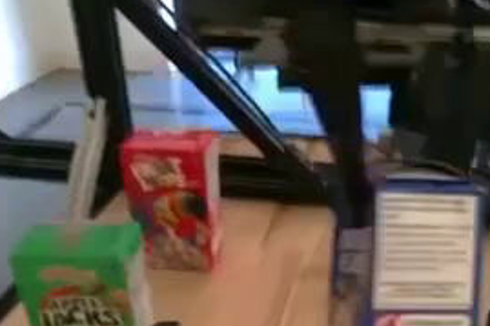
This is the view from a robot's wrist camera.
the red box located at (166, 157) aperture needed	77 mm
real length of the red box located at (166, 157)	127 mm
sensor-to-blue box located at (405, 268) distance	212 mm
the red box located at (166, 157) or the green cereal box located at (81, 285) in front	the green cereal box
